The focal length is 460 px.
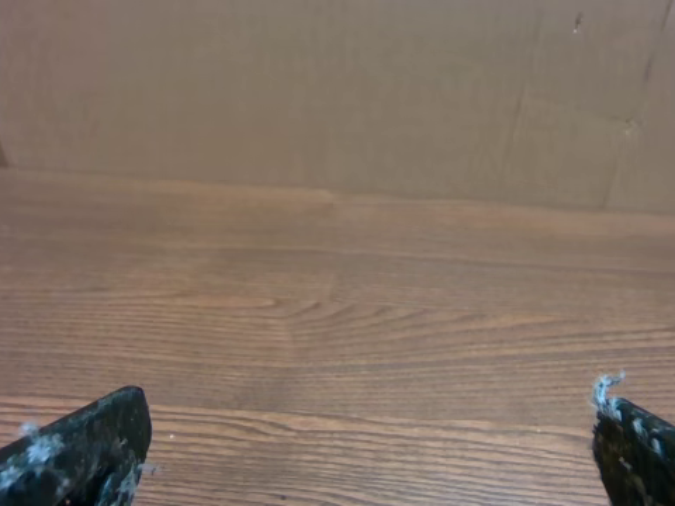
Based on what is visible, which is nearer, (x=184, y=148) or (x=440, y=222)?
(x=440, y=222)

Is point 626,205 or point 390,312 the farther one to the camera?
point 626,205

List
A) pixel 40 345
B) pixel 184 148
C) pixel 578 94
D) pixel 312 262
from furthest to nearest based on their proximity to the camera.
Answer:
pixel 184 148 → pixel 578 94 → pixel 312 262 → pixel 40 345

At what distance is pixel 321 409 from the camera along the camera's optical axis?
304mm

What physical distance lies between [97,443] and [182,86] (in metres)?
0.575

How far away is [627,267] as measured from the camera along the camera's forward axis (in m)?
0.465

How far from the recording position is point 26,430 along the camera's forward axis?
0.958 feet

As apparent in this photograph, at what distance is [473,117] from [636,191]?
0.251m

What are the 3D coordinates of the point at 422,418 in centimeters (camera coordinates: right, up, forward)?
(5.7, -10.9, 29.7)

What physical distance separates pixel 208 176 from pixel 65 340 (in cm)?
32.6

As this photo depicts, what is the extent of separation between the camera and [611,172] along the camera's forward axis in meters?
0.573

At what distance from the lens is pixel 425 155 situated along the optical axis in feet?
1.940

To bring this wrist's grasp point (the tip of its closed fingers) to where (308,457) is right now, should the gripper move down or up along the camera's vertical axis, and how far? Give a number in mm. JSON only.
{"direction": "down", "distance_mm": 88}

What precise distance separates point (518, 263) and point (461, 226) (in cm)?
9.2

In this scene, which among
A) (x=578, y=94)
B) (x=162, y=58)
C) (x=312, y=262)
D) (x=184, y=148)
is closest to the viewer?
(x=312, y=262)

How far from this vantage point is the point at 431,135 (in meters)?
0.578

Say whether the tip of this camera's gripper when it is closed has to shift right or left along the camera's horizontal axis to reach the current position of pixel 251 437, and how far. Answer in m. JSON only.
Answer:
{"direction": "left", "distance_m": 0.060}

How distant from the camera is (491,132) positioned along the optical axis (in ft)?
1.862

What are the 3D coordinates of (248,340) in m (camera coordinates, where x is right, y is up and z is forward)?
(-0.068, -0.068, 0.362)

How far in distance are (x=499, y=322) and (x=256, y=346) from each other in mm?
203

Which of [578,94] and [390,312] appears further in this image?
[578,94]

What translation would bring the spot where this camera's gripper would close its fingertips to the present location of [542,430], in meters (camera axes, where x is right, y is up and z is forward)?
(0.126, -0.083, 0.193)

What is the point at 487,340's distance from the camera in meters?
0.362

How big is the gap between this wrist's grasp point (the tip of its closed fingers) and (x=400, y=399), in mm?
229

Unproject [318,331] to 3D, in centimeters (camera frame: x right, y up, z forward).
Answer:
(-1.4, -6.3, 37.2)

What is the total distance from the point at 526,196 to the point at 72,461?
616 mm

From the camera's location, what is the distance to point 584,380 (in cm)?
32.5
